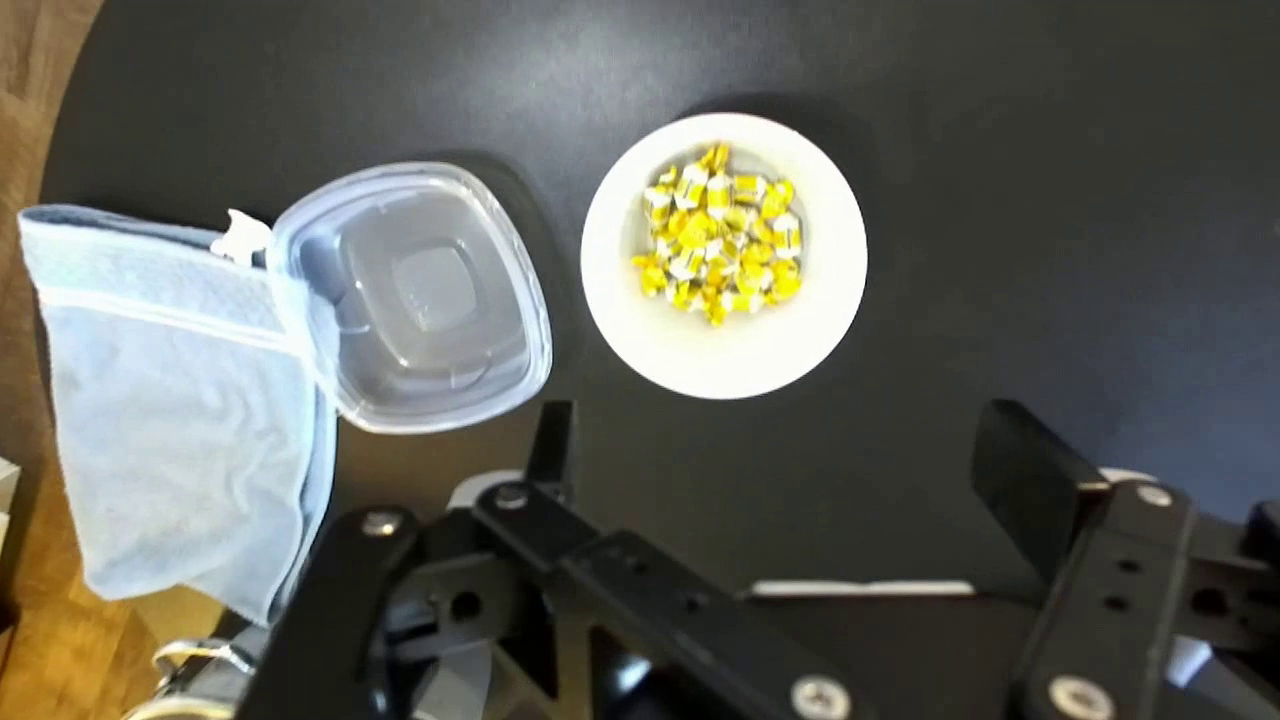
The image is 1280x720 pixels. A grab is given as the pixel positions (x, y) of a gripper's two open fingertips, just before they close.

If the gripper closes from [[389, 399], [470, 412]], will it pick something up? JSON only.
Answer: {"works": false, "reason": "too_narrow"}

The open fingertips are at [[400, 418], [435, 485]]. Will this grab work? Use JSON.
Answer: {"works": false, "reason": "finger_hits_object"}

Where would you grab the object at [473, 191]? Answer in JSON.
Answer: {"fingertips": [[368, 136], [396, 217]]}

